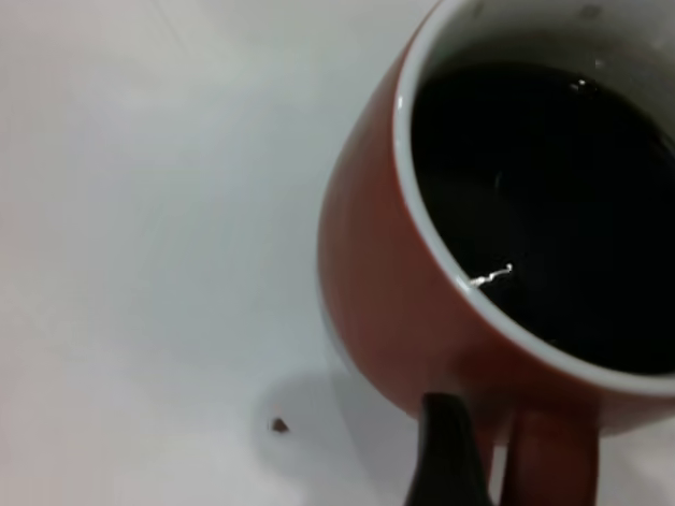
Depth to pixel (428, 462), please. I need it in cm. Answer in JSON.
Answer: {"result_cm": 9.6}
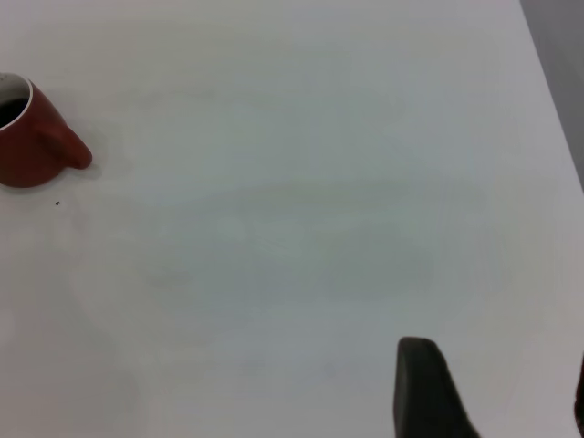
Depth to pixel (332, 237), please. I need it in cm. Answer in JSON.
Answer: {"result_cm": 41.9}
